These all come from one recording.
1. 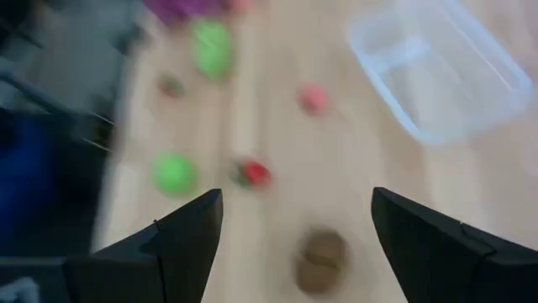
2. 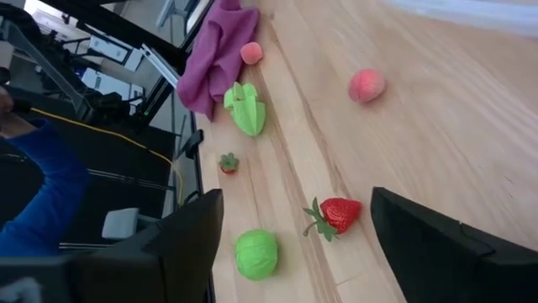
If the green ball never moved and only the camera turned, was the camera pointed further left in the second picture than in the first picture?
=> yes
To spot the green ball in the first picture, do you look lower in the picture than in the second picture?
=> no
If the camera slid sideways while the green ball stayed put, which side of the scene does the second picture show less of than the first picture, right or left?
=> right
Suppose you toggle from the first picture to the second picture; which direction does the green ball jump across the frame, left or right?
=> right
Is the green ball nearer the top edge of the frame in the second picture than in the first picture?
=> no
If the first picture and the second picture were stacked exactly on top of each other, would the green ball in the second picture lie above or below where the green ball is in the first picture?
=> below
